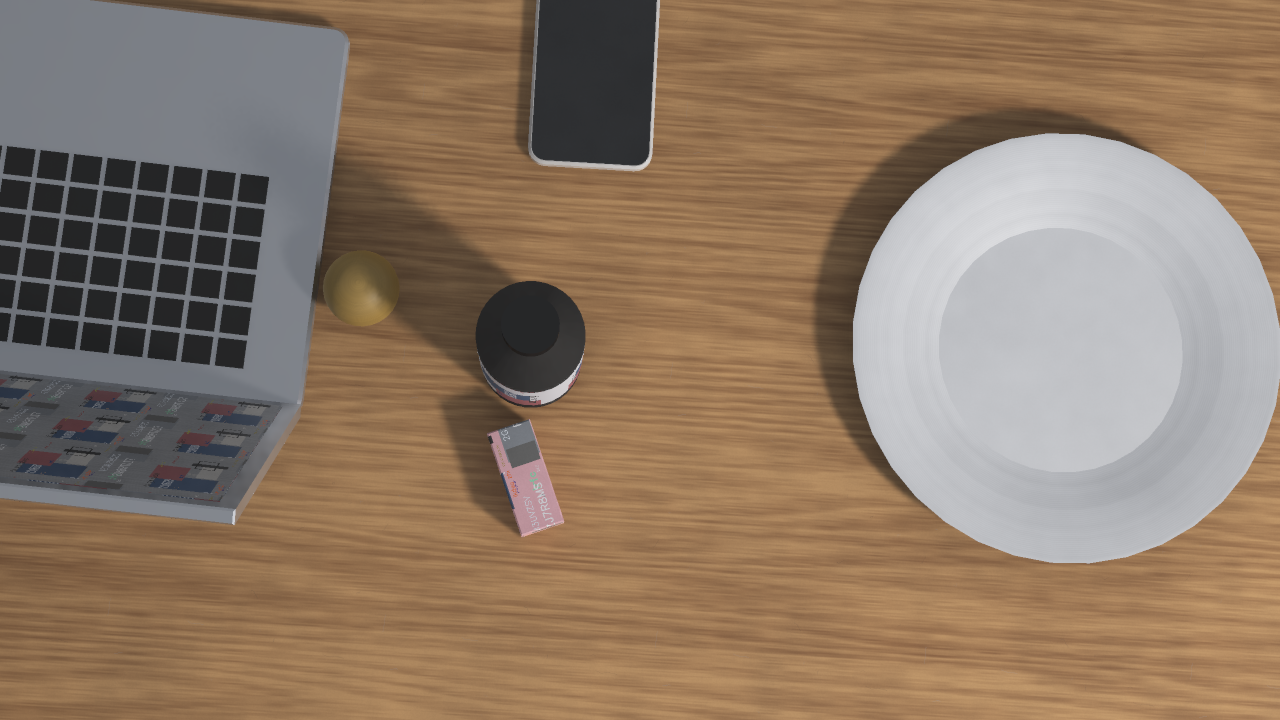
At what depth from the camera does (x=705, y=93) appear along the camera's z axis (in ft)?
3.982

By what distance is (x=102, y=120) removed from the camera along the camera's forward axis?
3.878 feet

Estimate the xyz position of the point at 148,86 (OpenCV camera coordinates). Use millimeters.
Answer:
(-282, -157, 1186)

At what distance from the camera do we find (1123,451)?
3.923ft

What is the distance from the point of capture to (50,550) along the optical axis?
1.163 m

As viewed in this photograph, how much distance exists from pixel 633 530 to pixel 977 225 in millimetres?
267

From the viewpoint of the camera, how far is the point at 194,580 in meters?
1.165

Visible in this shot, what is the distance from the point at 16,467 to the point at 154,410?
13.4 cm

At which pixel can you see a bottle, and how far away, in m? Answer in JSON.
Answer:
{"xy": [530, 343], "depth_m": 1.053}

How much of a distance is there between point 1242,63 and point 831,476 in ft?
1.150

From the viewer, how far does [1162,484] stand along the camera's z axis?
118.7cm

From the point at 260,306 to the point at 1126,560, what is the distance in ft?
1.696

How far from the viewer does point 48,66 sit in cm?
118.4

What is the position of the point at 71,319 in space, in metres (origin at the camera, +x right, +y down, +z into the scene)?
(-0.321, -0.023, 1.167)

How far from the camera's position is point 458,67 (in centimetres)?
120.8

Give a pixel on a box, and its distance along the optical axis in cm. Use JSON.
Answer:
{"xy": [525, 478], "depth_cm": 115.5}
